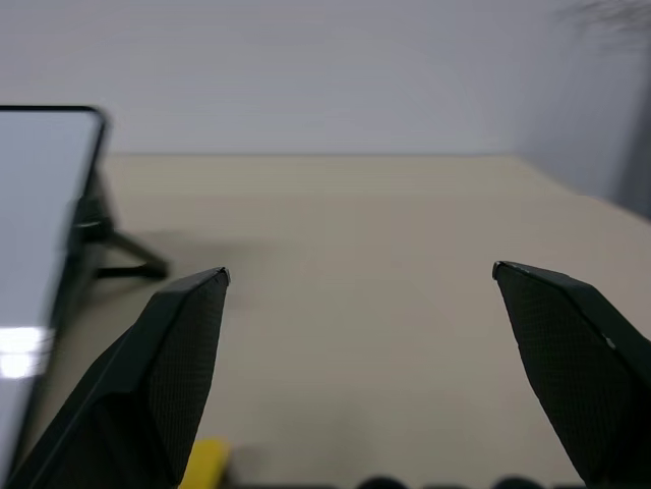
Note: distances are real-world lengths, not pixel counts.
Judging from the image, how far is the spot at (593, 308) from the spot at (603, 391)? About 14 mm
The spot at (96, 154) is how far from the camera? About 243 mm
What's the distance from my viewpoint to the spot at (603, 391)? About 65 mm
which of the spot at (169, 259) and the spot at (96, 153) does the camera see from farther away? The spot at (169, 259)
